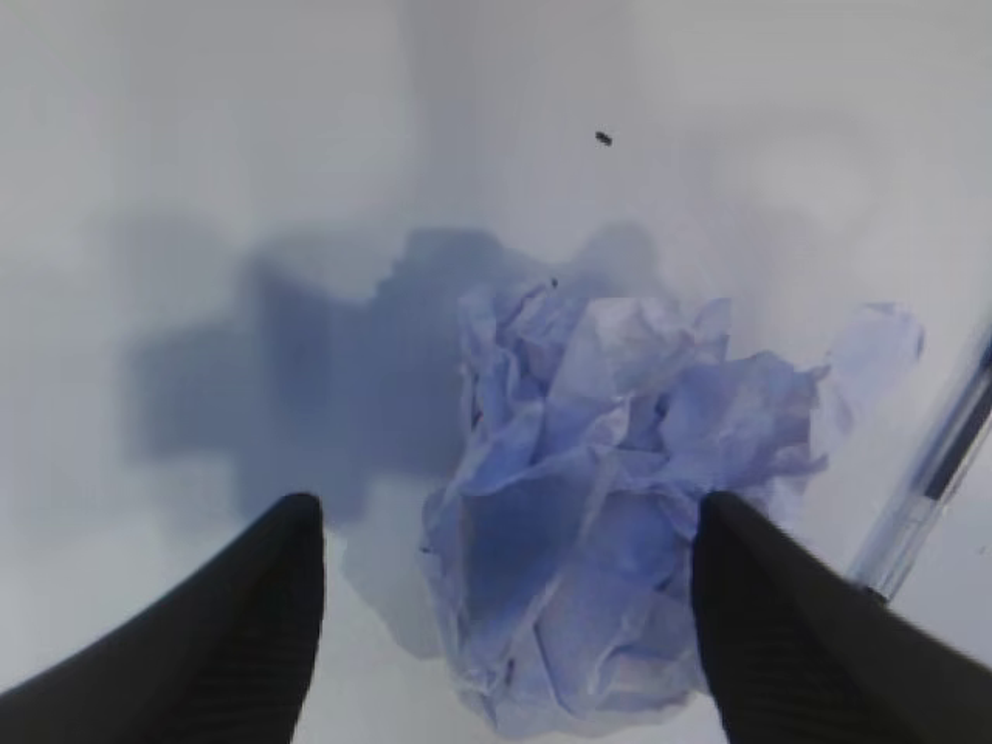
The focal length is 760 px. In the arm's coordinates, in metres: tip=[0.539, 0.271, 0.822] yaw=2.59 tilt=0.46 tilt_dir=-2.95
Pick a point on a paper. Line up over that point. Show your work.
Paper: pixel (608, 409)
Where the gripper would land: (496, 534)
Gap right in the picture ≈ 0.019 m
Gap up in the picture ≈ 0.020 m
Picture right, in the arm's axes = (cos(yaw), sin(yaw)) = (cos(2.59), sin(2.59)) = (-0.852, 0.524)
Picture up, in the arm's axes = (-sin(yaw), cos(yaw)) = (-0.524, -0.852)
Move = gap right · picture right + gap up · picture up = 0.019 · (-0.852, 0.524) + 0.020 · (-0.524, -0.852) = (-0.027, -0.007) m
New position = tip + move = (0.539, 0.271) + (-0.027, -0.007) = (0.512, 0.264) m
Distance to move = √((-0.027)² + (-0.007)²) = 0.028 m
Lined up to begin with (within 0.02 m)? 0.028 ≥ 0.02, so no
